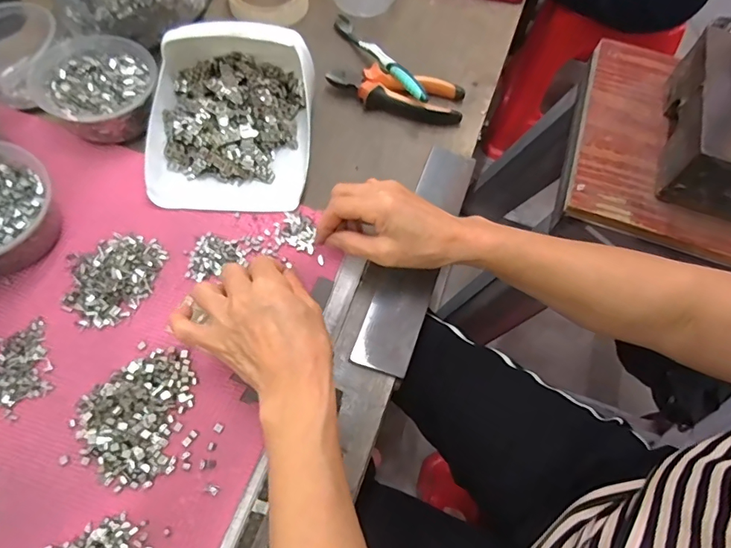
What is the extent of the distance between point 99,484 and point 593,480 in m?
0.49

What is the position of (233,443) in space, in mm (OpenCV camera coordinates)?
(-101, 131, 361)

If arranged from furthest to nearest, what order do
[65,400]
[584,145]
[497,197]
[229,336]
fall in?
[497,197]
[584,145]
[65,400]
[229,336]

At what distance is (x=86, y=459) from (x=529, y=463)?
0.46 m

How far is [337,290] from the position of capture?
0.42 metres

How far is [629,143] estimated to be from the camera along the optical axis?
563mm

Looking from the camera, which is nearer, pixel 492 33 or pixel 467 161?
pixel 467 161

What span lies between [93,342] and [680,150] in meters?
0.61

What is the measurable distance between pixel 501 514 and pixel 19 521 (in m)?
0.47

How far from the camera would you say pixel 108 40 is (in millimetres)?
477

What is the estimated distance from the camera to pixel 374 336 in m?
0.40

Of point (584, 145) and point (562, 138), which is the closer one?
point (584, 145)

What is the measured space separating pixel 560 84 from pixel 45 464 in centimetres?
162.6

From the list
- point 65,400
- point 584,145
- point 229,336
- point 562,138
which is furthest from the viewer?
point 562,138

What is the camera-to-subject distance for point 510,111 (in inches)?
50.97

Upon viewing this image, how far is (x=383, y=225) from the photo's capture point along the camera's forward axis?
0.38 m

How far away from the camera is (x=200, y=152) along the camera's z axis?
45.1 centimetres

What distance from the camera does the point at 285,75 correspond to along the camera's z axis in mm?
501

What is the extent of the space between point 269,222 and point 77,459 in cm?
24.3

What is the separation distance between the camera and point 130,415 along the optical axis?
35.9cm

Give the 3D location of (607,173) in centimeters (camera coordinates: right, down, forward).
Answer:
(28.6, -11.9, 54.2)

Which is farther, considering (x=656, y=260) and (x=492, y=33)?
(x=492, y=33)

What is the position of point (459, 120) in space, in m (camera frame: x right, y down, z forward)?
(0.104, -0.170, 0.511)
